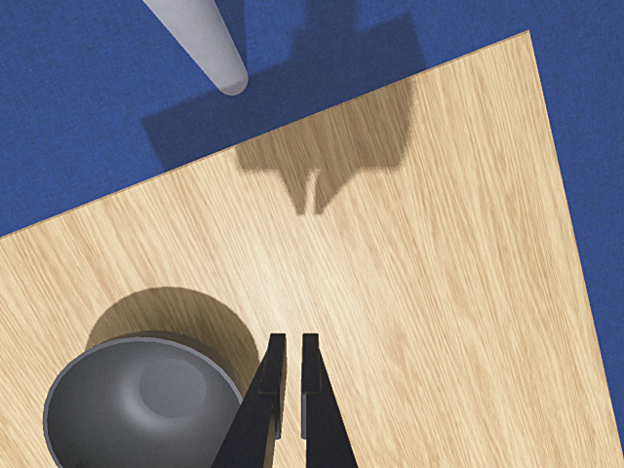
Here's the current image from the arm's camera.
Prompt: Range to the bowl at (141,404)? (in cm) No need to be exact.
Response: About 25 centimeters from the camera.

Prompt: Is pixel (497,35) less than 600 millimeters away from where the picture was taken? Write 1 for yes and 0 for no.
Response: 0

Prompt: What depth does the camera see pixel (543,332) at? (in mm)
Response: Roughly 262 millimeters from the viewpoint.

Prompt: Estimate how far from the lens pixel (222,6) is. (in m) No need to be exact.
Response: 0.76 meters.

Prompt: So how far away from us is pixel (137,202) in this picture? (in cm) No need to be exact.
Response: Depth: 23 centimeters.

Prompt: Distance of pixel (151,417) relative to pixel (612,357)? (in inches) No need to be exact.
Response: My estimate is 54 inches.

